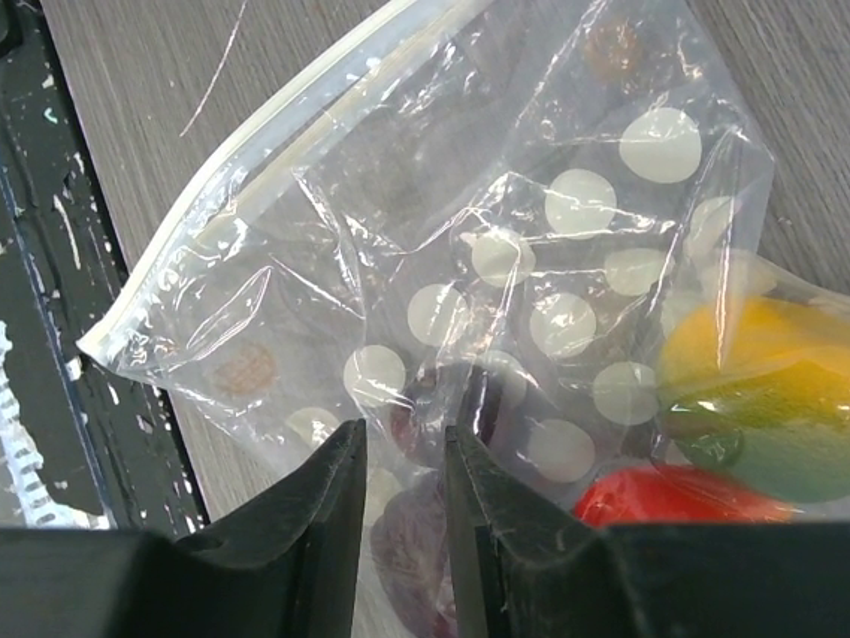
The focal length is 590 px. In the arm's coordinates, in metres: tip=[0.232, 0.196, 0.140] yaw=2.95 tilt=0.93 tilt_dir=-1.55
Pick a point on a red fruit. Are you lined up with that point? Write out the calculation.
Red fruit: at (647, 493)
Where the gripper would land if it went straight down: (482, 411)
Offset right in the image ≈ 0.065 m
Offset up in the image ≈ -0.025 m
Image right, in the arm's axes = (cos(yaw), sin(yaw)) = (cos(2.95), sin(2.95)) = (-0.982, 0.190)
Image up, in the arm's axes = (-sin(yaw), cos(yaw)) = (-0.190, -0.982)
Move = offset right · image right + offset up · image up = 0.065 · (-0.982, 0.190) + (-0.025) · (-0.190, -0.982) = (-0.059, 0.037) m
New position = tip + move = (0.232, 0.196) + (-0.059, 0.037) = (0.173, 0.233) m
Length of the move = √((-0.059)² + 0.037²) = 0.070 m
Lined up (within 0.02 m)? 0.070 ≥ 0.02, so no
